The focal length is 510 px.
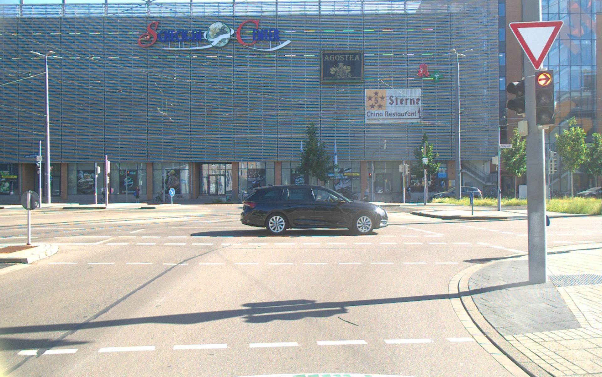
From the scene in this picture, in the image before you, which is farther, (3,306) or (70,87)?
(70,87)

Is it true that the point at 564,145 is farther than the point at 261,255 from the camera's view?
Yes

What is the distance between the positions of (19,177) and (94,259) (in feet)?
204

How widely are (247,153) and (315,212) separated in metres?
48.2

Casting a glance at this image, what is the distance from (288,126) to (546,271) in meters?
54.8

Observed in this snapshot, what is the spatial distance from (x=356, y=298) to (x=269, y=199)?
8.54 metres

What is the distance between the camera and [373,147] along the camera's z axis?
6251 cm

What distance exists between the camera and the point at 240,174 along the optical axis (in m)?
63.2

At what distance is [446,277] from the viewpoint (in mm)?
8813

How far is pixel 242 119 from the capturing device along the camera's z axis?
2477 inches

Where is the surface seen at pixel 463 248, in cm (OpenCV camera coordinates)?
(396, 149, 1273)

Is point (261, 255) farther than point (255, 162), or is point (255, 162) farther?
point (255, 162)

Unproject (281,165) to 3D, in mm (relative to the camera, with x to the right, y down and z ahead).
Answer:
(-3014, -2379, 63238)

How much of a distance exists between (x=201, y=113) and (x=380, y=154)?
74.3ft

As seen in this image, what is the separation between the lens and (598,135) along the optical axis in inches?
2226

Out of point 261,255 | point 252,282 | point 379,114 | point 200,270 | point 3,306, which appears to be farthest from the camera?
point 379,114

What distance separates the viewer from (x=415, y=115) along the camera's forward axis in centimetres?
6227

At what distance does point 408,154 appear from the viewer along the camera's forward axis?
6239 cm

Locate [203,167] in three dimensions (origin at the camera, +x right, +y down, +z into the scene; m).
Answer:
(-13.19, -2.23, 65.41)

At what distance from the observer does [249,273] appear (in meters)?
8.87

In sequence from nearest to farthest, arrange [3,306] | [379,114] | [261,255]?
[3,306]
[261,255]
[379,114]

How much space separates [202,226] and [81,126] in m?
52.0

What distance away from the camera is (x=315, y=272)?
30.0 feet
